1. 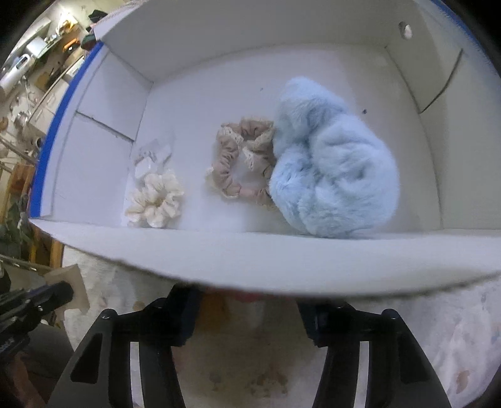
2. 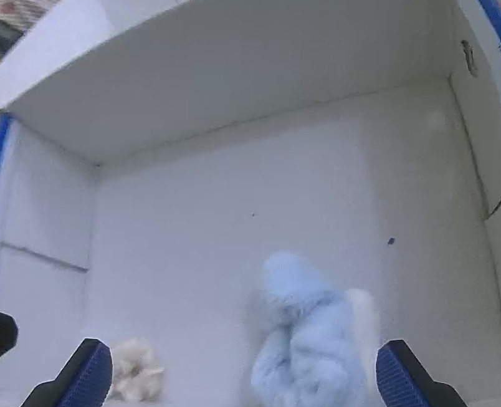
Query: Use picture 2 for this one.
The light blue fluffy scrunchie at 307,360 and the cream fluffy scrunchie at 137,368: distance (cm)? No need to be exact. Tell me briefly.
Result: ~14 cm
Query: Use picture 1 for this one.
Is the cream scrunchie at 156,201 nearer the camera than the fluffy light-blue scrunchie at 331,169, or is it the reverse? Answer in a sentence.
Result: Pretty sure it's the fluffy light-blue scrunchie.
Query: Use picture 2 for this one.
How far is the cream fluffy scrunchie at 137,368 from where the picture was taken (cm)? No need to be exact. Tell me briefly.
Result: 24 cm.
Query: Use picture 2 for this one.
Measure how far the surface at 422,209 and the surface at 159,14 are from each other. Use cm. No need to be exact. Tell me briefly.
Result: Around 20 cm, point to point.
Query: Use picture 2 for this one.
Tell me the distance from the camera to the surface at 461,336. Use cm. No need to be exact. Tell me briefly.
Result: 19 cm or so.
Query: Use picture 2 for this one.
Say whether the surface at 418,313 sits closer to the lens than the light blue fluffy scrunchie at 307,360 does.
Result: Nope.
